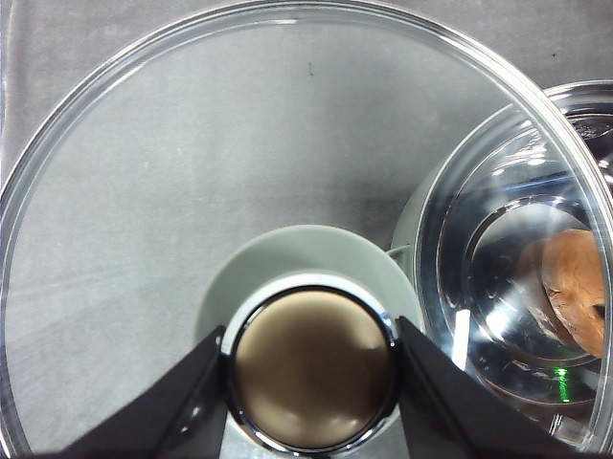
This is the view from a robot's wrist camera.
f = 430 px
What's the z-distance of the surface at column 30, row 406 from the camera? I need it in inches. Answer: ~16.2 in.
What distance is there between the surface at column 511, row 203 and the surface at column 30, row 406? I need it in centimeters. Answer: ~47.5 cm.
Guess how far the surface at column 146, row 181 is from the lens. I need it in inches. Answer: ~17.5 in.
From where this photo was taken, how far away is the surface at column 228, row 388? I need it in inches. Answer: ~3.9 in.
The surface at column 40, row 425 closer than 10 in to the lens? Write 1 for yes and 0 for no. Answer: 0
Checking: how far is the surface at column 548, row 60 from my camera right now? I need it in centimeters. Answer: ~42.6 cm.
